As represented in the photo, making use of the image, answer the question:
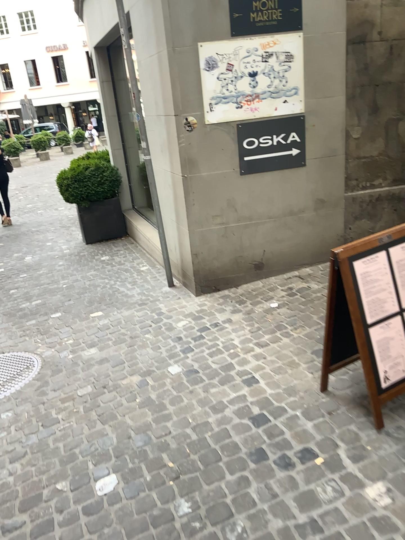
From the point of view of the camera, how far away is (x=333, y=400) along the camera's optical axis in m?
2.31

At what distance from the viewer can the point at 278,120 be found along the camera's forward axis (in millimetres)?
3588

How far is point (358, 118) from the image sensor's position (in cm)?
377

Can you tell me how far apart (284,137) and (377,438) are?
7.97 ft

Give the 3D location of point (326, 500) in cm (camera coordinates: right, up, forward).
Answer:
(49, -92, 176)

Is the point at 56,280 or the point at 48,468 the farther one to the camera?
the point at 56,280

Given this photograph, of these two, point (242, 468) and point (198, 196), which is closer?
point (242, 468)

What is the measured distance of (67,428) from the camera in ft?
8.03

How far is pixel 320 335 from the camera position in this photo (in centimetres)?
298

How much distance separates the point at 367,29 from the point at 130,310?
297 centimetres

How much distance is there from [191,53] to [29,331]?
2.60 meters

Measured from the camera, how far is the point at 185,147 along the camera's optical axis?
3561 millimetres

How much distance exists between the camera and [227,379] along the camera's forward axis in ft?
8.73

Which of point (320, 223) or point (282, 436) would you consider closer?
point (282, 436)

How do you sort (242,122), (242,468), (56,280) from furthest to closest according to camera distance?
(56,280) > (242,122) > (242,468)

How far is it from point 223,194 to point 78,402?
197 centimetres

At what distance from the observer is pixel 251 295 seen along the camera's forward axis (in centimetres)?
376

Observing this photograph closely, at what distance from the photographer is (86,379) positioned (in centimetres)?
293

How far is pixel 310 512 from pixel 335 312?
89cm

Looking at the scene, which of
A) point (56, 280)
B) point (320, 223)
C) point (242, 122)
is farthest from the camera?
point (56, 280)

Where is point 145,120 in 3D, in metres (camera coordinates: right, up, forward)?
(-0.52, 1.34, 4.22)

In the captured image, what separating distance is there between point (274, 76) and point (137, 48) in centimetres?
130

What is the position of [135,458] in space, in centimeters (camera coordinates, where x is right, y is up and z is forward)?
(-32, -92, 215)
